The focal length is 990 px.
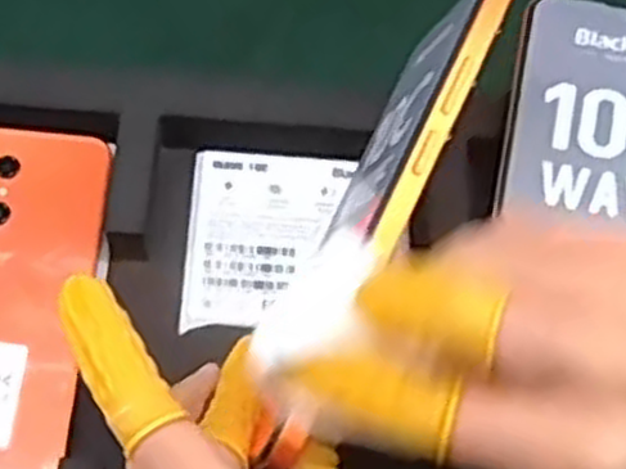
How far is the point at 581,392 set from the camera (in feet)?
0.794

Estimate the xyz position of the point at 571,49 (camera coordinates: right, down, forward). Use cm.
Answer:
(9.4, -6.8, 37.8)

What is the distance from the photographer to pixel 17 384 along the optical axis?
32.8cm

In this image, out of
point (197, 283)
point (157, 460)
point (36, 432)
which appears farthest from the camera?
point (197, 283)

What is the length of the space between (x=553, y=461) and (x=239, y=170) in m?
0.185

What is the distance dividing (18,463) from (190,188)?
4.88 inches

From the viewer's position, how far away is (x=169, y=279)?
36.3 cm

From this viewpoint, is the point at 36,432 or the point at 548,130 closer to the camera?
the point at 36,432

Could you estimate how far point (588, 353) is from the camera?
0.801 feet

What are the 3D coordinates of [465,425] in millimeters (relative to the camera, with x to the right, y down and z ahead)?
(37, 48, 249)

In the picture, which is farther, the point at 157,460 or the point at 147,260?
the point at 147,260

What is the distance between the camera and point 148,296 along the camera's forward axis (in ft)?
1.175

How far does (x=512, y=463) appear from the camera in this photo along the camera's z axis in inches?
9.77

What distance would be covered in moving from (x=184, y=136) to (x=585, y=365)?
18.9cm

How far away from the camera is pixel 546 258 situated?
0.252 metres

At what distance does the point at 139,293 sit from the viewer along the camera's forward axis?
0.358 m

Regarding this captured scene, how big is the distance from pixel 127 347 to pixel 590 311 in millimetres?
117

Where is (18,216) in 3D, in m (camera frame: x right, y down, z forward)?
(-0.109, -0.007, 0.357)

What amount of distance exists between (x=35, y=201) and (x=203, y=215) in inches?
2.50

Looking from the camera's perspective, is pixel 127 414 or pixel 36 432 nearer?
pixel 127 414

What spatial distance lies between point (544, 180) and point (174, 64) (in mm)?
178

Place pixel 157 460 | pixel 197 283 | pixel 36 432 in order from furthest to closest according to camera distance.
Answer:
pixel 197 283
pixel 36 432
pixel 157 460

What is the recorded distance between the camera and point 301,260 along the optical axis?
0.372 meters
